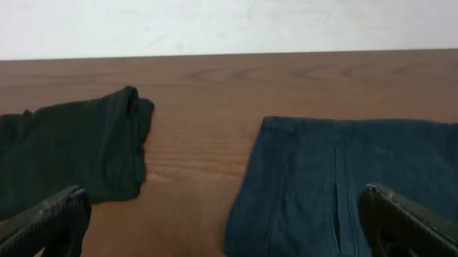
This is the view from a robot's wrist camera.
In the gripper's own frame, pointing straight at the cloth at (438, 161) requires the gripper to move down.
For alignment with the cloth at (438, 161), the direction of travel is right.
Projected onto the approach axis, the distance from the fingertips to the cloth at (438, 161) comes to 20 cm.
